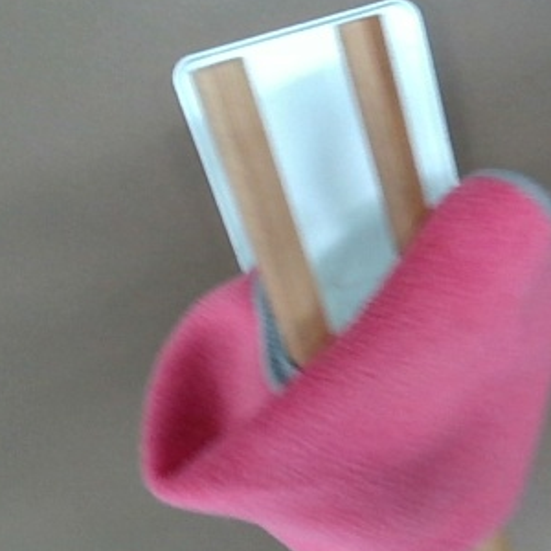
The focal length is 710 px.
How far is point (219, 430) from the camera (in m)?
0.247
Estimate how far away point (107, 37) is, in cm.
29.0
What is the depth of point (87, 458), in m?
0.368
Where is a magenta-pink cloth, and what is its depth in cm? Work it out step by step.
Position in the image: (390, 454)
Edge pixels: (281, 540), (463, 183)
Apparent span = sqrt((463 - 281)^2 + (540 - 183)^2) = 401 px
True span ≈ 12.8 cm
Depth = focal length * true span / apparent span = 710 * 12.8 / 401 = 22.7 cm
